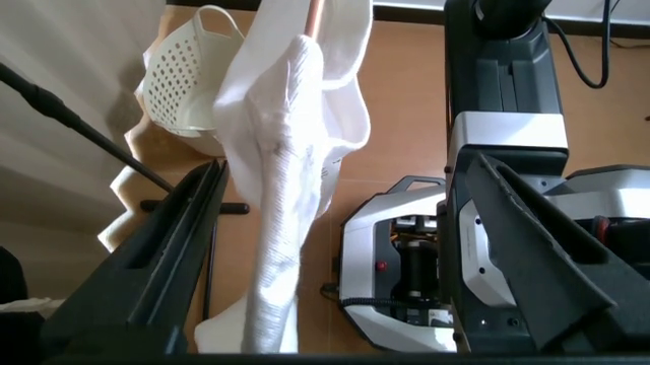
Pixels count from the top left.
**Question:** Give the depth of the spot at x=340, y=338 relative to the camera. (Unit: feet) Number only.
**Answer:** 4

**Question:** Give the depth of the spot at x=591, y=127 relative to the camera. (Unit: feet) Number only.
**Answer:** 5

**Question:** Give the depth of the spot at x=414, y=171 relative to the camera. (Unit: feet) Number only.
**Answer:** 4

